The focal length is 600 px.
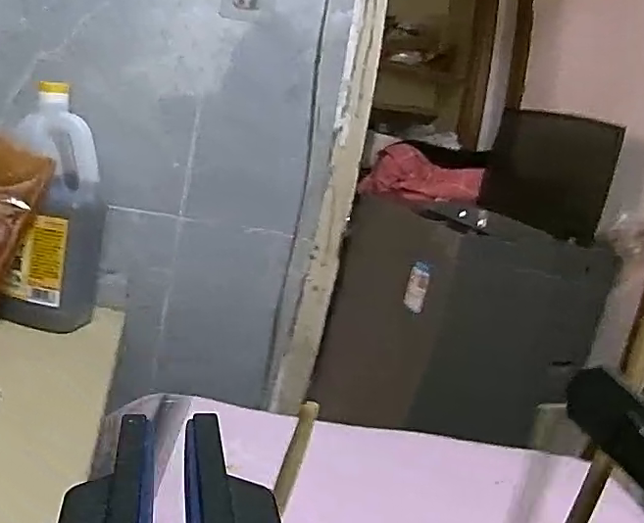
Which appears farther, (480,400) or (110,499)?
(480,400)

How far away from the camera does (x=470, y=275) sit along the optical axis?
1180 millimetres

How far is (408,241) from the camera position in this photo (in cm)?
133.4

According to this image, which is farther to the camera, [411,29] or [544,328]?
[411,29]

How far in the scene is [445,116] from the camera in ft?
6.740

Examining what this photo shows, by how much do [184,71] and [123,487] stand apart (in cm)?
60.1

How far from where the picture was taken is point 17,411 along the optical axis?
1.344ft

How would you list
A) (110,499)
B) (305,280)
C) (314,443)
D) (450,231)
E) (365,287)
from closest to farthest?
(110,499) → (314,443) → (305,280) → (450,231) → (365,287)

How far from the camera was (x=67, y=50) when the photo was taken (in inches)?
23.09

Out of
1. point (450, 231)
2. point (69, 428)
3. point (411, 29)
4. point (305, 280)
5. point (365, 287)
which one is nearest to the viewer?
point (69, 428)

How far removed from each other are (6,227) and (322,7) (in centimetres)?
42.2

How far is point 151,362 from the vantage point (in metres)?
0.703

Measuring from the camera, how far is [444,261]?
1200 millimetres

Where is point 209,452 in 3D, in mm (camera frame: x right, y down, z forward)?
(-20, 35, 105)

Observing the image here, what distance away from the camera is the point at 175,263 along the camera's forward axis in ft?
2.228

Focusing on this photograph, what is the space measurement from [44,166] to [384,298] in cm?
98.4

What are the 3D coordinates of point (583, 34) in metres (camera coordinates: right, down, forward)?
(0.789, -0.633, 1.536)

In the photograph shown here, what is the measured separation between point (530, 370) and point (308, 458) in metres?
0.989

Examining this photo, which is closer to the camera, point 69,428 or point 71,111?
point 69,428

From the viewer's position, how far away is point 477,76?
1964 millimetres

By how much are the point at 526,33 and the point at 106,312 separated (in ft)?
5.614

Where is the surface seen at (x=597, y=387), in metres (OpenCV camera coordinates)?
(0.082, 0.034, 0.160)

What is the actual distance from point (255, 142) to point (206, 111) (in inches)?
2.57
